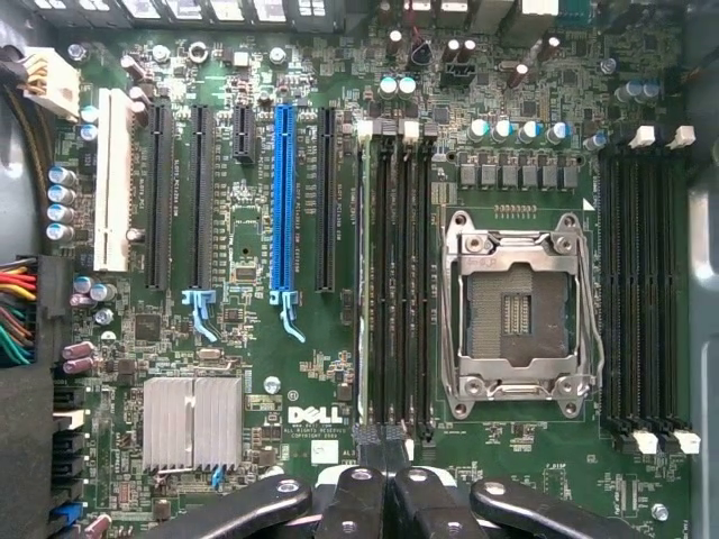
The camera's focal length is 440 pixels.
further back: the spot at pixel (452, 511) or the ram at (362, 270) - The ram at (362, 270)
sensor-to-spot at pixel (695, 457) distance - 0.220m
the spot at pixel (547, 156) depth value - 0.226m
